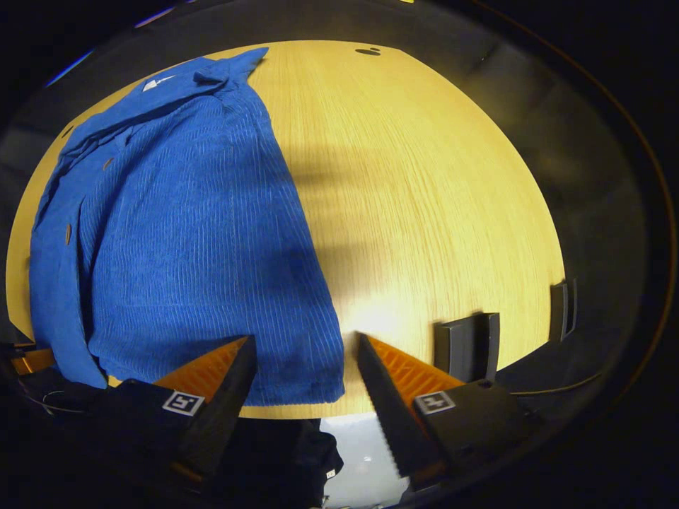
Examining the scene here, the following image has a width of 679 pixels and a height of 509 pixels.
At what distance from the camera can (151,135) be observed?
0.142m

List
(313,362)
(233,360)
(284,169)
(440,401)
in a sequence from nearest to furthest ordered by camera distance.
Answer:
(440,401) < (233,360) < (313,362) < (284,169)

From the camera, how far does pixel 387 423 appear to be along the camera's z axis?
76 millimetres

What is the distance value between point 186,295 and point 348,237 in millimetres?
122

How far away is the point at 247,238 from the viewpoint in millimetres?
144

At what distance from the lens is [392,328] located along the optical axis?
0.145 meters

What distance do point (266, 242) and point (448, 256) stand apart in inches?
5.33

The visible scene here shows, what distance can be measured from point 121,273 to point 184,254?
0.071 metres

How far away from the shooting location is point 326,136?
17.7cm

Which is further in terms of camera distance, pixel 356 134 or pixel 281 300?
pixel 356 134

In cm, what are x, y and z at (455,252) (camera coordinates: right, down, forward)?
(9.2, -0.2, 16.4)

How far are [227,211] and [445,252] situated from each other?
0.165 metres

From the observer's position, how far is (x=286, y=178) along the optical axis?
0.158 meters

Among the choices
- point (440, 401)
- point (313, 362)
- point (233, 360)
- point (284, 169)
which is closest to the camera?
point (440, 401)

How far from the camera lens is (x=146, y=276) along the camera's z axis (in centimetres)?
12.5

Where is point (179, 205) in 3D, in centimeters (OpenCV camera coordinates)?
(-12.2, -4.5, 14.0)

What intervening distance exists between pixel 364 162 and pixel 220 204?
0.394 ft

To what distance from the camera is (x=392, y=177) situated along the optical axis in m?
0.173

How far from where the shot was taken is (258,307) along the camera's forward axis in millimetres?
134

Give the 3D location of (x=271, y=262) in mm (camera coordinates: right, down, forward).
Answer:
(-44, 6, 144)

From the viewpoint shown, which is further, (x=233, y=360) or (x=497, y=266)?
(x=497, y=266)

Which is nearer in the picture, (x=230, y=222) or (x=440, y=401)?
(x=440, y=401)

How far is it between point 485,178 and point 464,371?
20.6cm
